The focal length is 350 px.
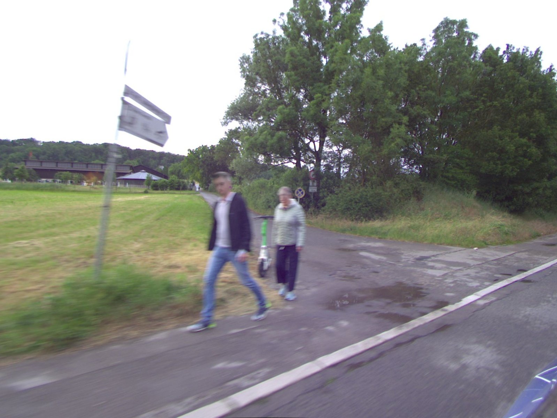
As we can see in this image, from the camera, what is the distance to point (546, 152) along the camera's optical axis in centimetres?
1894

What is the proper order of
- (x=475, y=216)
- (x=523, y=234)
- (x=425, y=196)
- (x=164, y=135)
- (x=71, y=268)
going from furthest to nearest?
(x=425, y=196) > (x=475, y=216) > (x=523, y=234) > (x=71, y=268) > (x=164, y=135)

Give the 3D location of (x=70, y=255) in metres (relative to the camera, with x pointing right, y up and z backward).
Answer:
(-4.58, -0.99, -7.49)

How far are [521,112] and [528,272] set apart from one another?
17.1 m

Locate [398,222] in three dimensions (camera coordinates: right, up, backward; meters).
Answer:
(4.98, -0.52, -14.56)

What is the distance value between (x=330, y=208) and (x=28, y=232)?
1251 centimetres

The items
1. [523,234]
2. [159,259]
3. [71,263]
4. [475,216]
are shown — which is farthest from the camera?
[475,216]

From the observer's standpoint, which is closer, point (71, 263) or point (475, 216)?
point (71, 263)

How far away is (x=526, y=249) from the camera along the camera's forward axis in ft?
38.1

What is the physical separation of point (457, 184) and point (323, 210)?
8.09 m

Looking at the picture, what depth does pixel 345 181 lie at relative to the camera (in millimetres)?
20237

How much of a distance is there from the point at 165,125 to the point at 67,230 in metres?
8.17

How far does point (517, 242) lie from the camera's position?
1331 cm

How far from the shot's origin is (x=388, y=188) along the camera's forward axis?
17899 mm

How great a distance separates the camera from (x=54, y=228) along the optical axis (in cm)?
1177

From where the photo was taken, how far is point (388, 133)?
60.3ft

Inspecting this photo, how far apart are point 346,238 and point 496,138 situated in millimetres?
11973

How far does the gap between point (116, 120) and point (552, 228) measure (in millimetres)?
23248

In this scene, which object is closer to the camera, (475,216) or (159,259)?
(159,259)

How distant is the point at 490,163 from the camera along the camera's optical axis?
19269 mm

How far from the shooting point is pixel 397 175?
18.3 metres

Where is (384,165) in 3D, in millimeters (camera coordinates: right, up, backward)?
(5343, 2126, -17550)

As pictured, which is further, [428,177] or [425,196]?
[428,177]
